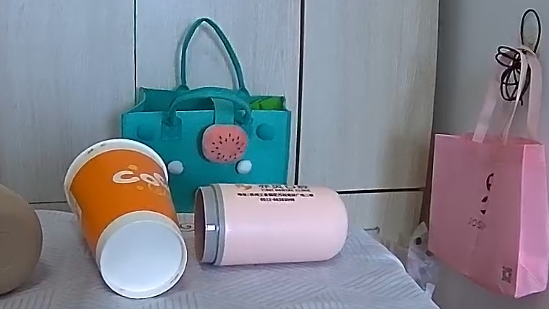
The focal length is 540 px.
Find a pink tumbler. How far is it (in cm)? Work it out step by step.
Location: (271, 224)
Edge pixels: (271, 184), (271, 263)
Span in pixels = 263 - 184 = 79 px
Actual span ≈ 6.0 cm
Distance from the camera = focal length · actual span / span in pixels = 540 · 6.0 / 79 = 41.0 cm
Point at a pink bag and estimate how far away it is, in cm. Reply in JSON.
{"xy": [489, 208], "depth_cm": 88.5}
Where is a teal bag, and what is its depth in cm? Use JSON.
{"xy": [210, 136], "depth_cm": 91.2}
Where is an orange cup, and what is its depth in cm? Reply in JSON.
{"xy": [127, 215], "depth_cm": 34.8}
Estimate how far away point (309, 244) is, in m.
0.41
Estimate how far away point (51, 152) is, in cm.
109.4
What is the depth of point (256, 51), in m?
1.10
